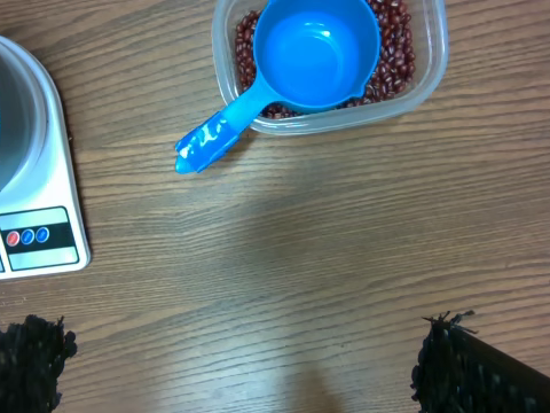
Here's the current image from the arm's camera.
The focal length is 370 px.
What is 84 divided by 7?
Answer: It is 12.
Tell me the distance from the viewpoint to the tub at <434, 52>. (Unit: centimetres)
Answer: 26.7
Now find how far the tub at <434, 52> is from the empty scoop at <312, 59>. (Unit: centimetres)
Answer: 8.6
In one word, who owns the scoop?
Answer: Unknown
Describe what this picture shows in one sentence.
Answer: A blue scoop rests on a clear plastic container of dark red beans on a wooden surface, with part of a scale at the left and dark gripper tips at the bottom corners.
